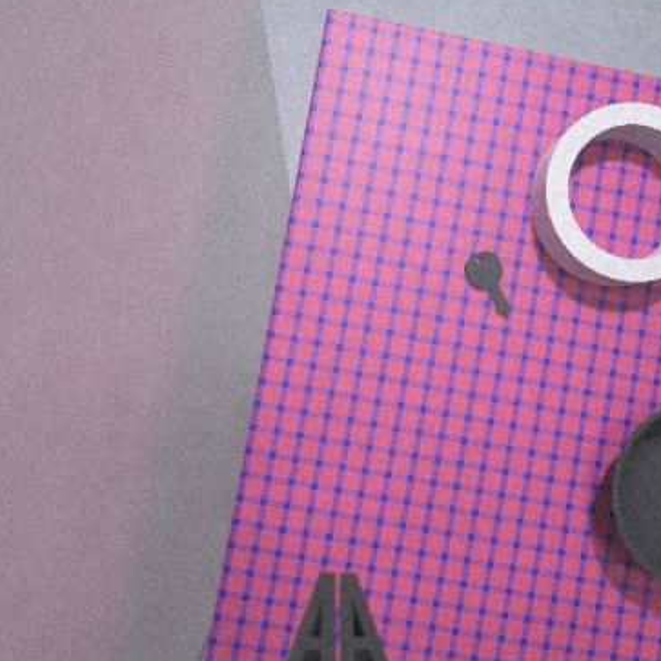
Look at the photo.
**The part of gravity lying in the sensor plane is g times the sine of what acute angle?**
3°.

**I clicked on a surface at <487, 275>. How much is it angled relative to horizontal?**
1°.

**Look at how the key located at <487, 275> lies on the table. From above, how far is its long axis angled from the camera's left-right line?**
64°.

